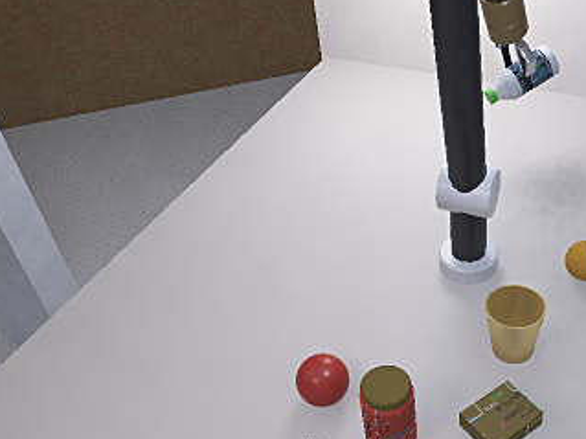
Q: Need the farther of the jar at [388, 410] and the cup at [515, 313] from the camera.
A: The cup.
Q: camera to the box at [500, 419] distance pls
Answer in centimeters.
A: 95.7 centimeters.
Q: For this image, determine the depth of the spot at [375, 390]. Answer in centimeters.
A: 92.7 centimeters.
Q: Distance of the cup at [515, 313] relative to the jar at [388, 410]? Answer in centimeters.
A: 29.7 centimeters.
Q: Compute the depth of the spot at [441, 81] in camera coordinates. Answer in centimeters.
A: 96.5 centimeters.
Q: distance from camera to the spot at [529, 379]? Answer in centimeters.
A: 103.5 centimeters.
